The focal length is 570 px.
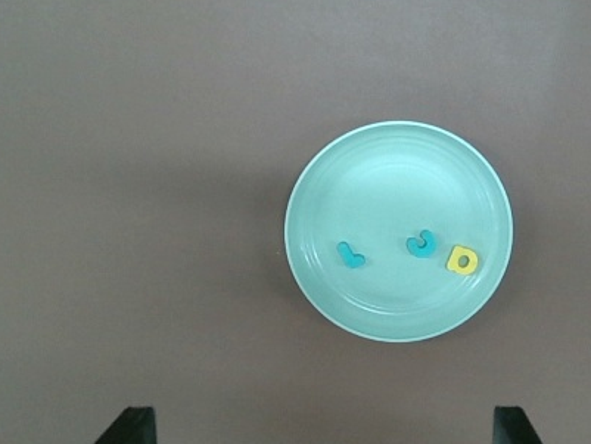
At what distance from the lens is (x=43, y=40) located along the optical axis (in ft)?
1.703

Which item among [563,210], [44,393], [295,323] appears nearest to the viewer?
[563,210]

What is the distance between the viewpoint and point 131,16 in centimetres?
50.4

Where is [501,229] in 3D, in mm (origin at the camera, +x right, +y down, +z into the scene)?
(180, 7, 481)

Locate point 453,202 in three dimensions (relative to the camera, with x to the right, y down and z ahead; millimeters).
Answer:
(141, -17, 498)

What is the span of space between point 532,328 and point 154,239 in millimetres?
363

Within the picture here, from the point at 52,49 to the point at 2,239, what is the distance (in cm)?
18.4

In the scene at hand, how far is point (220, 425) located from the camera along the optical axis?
1.909ft

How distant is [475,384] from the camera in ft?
1.765

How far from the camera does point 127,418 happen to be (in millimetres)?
149

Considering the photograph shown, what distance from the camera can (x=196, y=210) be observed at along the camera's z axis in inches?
21.08

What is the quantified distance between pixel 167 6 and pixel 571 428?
0.542 metres

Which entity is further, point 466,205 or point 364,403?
point 364,403

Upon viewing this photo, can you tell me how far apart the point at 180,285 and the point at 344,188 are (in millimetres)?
181

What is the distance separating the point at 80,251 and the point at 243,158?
180mm

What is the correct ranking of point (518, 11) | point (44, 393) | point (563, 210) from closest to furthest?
point (518, 11) → point (563, 210) → point (44, 393)

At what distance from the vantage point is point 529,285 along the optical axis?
0.510 metres

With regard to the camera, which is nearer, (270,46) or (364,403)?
(270,46)

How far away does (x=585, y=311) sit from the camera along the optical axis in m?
0.508

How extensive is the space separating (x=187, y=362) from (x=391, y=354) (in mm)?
196

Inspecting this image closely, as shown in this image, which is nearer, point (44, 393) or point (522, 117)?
point (522, 117)

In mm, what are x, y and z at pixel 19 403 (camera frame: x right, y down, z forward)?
(-270, 179, 604)

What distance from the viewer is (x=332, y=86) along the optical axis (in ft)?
1.621
